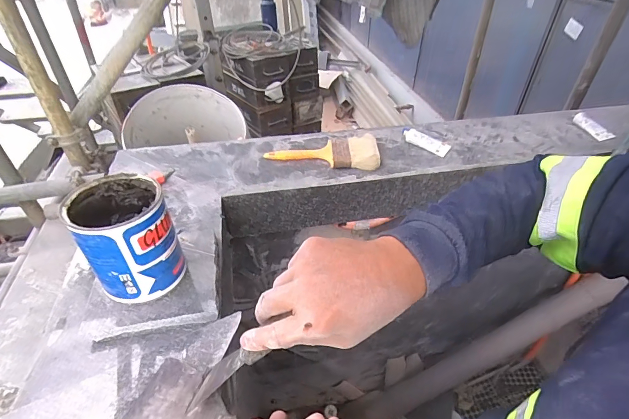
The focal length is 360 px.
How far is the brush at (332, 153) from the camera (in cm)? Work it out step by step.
Edge pixels: (263, 155), (380, 154)
Physical size across the view ≈ 23.9 cm
Size in the image = √((380 − 263)² + (155 − 154)²) = 117 px
Distance = focal length × physical size / size in the image = 360 × 23.9 / 117 = 73.5 cm
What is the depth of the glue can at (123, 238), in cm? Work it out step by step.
Edge pixels: (103, 176), (146, 302)
Physical size across the view ≈ 15.9 cm
Size in the image = √((146 − 103)² + (302 − 176)²) = 133 px
Distance = focal length × physical size / size in the image = 360 × 15.9 / 133 = 43.0 cm
